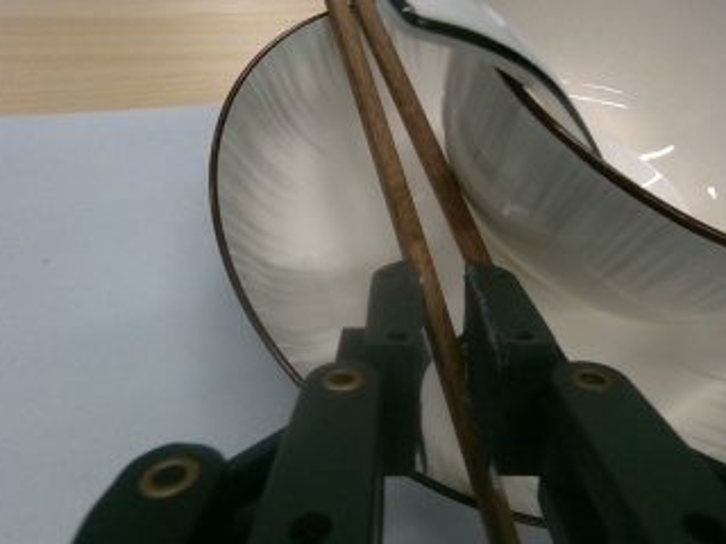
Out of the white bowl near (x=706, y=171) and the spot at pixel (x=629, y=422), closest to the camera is the spot at pixel (x=629, y=422).
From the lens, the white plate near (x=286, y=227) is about 13.8 cm away.
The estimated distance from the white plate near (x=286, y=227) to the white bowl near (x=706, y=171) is 12.9 cm.
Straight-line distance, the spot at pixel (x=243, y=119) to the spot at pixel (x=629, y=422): 11.6 cm.
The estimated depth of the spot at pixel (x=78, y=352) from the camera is 12.4 cm.
